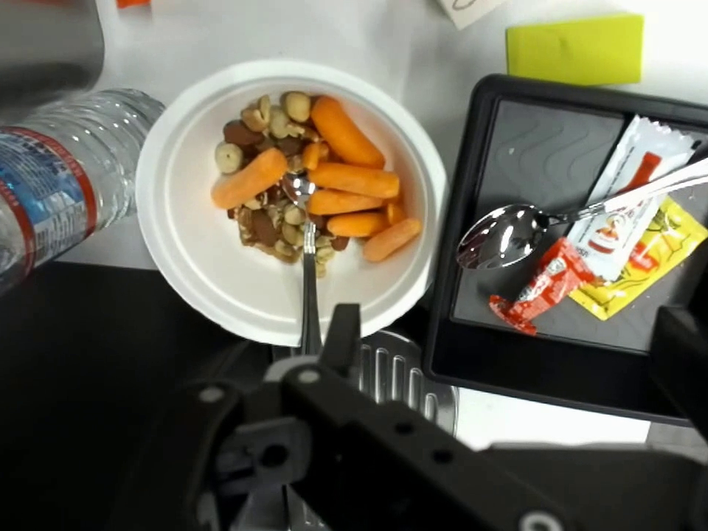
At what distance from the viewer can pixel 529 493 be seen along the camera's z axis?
72 mm

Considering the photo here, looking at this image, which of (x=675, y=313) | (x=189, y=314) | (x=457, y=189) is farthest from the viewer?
(x=189, y=314)

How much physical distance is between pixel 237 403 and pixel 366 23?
0.757ft

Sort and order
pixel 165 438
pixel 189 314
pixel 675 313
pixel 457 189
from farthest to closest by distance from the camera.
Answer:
pixel 189 314 → pixel 457 189 → pixel 675 313 → pixel 165 438

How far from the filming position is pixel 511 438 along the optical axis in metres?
0.380

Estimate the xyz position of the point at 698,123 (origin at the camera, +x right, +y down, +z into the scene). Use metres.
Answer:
(0.153, -0.063, 0.228)

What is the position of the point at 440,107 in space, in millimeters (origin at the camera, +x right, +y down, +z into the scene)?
(47, -85, 289)

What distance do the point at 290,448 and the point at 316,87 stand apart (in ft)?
0.628

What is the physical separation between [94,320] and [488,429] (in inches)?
10.53

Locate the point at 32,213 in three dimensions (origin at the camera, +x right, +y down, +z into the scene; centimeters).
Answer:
(-11.8, -1.9, 21.3)

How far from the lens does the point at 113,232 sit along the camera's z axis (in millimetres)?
371

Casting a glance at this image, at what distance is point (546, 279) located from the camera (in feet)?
0.967

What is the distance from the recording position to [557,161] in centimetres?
28.2

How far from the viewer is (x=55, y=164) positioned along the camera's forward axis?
22.9cm

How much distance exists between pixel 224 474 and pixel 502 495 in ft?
0.161

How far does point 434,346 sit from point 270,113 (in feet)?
0.497

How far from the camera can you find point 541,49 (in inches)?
10.24

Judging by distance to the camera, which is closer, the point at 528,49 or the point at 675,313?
the point at 675,313

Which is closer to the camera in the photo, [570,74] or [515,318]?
[570,74]

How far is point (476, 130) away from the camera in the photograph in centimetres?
24.0

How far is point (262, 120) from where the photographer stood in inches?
11.05

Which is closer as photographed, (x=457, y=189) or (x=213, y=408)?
(x=213, y=408)

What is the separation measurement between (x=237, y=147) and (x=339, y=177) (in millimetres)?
58
